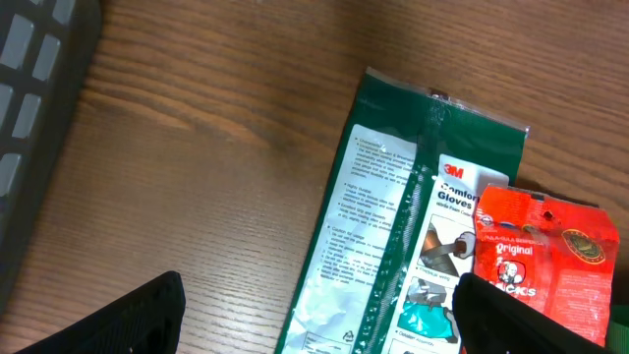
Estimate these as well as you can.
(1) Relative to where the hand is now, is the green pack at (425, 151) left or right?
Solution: right
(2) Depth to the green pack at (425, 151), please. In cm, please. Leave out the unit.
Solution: 24.4
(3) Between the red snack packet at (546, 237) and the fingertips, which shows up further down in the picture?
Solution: the fingertips
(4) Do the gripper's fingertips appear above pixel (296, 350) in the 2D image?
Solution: yes
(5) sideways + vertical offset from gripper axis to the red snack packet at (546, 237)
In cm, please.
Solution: 16.8 to the right; 6.7 down
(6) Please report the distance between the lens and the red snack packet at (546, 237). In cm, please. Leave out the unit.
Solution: 22.7
